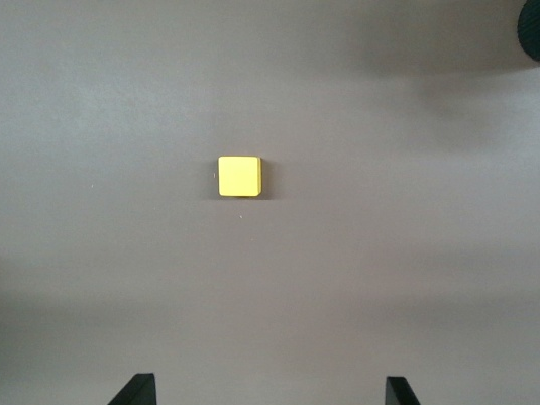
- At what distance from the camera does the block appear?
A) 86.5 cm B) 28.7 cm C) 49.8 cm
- C) 49.8 cm
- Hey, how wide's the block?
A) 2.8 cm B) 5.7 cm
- B) 5.7 cm
